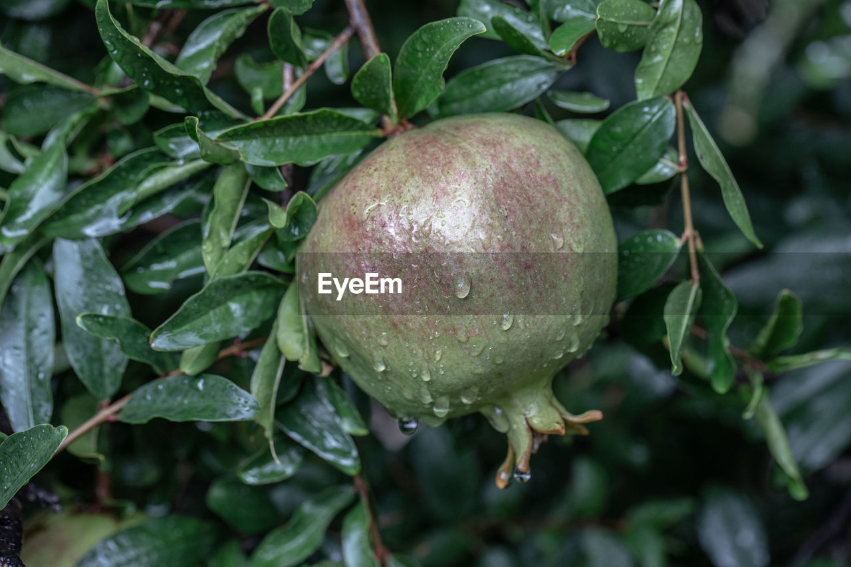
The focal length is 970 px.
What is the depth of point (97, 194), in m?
0.264
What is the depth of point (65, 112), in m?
0.286
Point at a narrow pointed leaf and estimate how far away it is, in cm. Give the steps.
Pixel: (428, 62)
Edges: (397, 110), (458, 18)
Size in pixels = √((458 - 397)² + (110 - 18)²) = 110 px
Actual size ≈ 2.8 cm
Distance from the camera = focal length · actual size / size in pixels = 970 · 2.8 / 110 = 24.7 cm
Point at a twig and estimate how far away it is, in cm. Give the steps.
Pixel: (123, 400)
Edges: (55, 453), (266, 337)
Size in pixels = √((266 - 55)² + (453 - 337)²) = 241 px
Actual size ≈ 6.6 cm
Distance from the camera = focal length · actual size / size in pixels = 970 · 6.6 / 241 = 26.6 cm
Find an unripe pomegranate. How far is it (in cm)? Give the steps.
Pixel: (467, 274)
Edges: (459, 118), (500, 486)
Size in pixels = √((500 - 459)² + (486 - 118)²) = 370 px
Actual size ≈ 8.8 cm
Distance from the camera = focal length · actual size / size in pixels = 970 · 8.8 / 370 = 23.1 cm
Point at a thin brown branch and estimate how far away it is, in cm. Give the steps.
Pixel: (686, 190)
Edges: (677, 91), (696, 284)
Size in pixels = √((696 - 677)² + (284 - 91)²) = 194 px
Actual size ≈ 5.3 cm
Distance from the camera = focal length · actual size / size in pixels = 970 · 5.3 / 194 = 26.5 cm
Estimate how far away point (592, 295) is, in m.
0.236
